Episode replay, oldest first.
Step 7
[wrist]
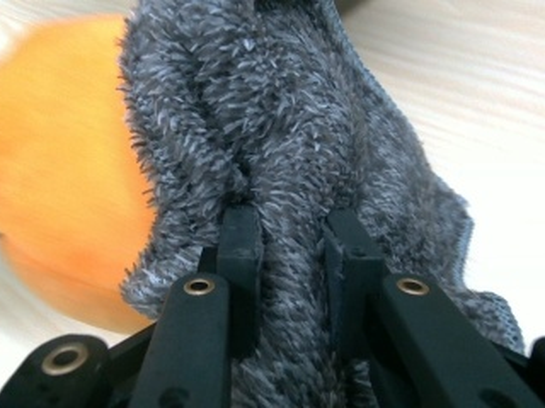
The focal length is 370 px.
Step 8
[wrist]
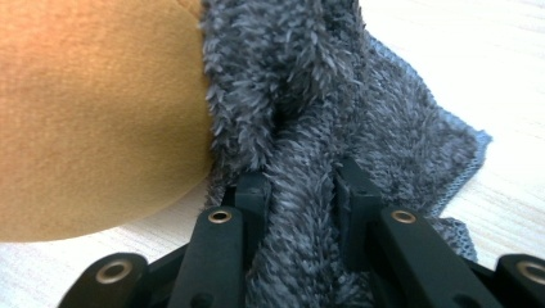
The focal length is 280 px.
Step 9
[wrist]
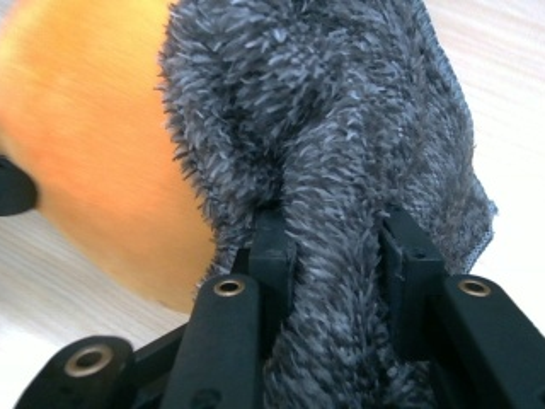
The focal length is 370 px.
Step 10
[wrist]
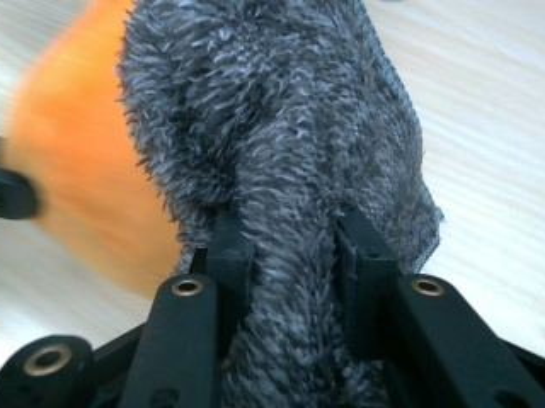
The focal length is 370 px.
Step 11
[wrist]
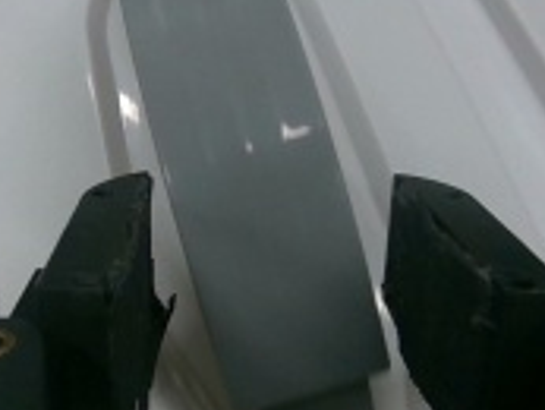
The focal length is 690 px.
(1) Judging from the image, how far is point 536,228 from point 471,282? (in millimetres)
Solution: About 142mm.
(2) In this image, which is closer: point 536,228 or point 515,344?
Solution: Point 515,344 is closer to the camera.
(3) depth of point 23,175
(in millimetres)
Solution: Estimated at 204mm.
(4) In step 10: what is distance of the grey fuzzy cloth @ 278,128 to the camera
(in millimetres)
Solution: I'd say 85mm.
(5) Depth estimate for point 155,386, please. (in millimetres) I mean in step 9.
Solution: The depth is 62mm.
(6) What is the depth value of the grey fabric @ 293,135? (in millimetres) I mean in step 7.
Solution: Roughly 97mm.
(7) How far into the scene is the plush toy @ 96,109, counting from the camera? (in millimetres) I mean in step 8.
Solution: It's about 75mm away.
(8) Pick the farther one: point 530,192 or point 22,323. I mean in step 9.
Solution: My answer is point 530,192.
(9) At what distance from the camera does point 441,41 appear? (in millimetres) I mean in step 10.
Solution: About 330mm from the camera.
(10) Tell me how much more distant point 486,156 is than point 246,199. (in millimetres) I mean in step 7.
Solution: 111mm farther.
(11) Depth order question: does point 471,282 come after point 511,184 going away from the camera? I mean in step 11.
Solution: no
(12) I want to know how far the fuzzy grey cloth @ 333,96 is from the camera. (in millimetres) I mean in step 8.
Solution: Close to 87mm.
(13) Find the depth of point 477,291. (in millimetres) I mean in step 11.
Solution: About 80mm.
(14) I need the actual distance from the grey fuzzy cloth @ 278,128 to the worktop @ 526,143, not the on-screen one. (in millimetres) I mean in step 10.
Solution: Roughly 271mm in a straight line.
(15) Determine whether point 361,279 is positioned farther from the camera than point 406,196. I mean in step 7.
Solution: no
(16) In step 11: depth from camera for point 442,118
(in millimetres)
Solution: 227mm or so.
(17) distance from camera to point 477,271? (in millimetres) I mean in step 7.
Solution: Looks like 175mm.
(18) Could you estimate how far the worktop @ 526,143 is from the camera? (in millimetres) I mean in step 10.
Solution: I'd say 280mm.
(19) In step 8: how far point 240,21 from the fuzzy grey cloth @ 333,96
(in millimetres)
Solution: approx 35mm
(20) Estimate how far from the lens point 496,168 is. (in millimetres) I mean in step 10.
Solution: Depth: 266mm.
